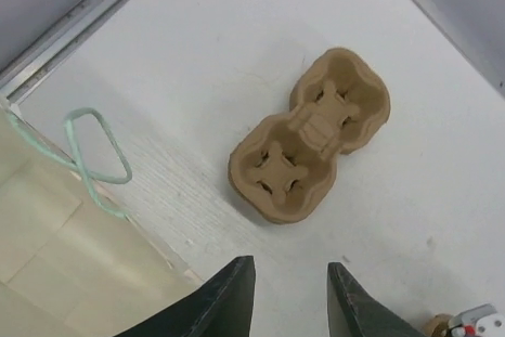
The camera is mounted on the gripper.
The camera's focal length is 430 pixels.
The approach depth from the fingertips to the tan pulp cup carrier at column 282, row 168 is about 278 millimeters.
